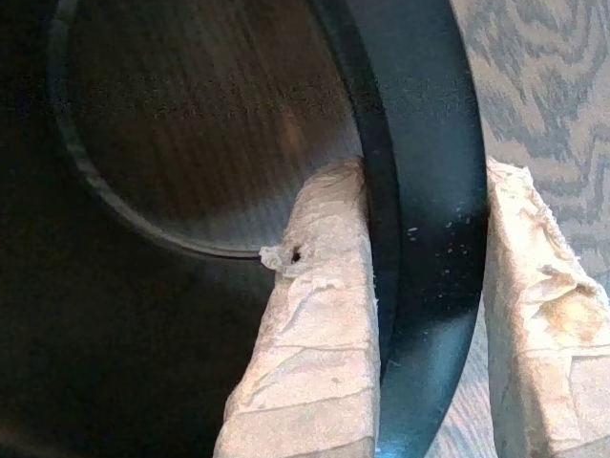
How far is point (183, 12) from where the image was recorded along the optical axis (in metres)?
0.381

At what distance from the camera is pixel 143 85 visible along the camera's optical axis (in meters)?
0.391

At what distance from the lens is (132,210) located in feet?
1.344

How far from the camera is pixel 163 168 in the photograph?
0.406 meters

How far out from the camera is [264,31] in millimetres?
385

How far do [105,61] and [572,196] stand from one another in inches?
12.99

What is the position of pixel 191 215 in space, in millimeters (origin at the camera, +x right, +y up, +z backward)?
(-74, 9, -415)

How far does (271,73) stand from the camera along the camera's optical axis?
0.393 m

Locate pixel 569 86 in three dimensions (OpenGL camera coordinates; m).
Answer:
(0.186, 0.100, -0.414)

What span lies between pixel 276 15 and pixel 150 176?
12.9cm

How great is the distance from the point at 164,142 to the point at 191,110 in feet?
0.088

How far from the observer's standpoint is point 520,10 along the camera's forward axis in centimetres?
39.9

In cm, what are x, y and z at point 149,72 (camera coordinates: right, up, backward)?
(-9.5, 9.7, -38.9)

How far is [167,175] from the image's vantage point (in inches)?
16.04

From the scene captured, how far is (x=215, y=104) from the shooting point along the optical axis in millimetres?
398
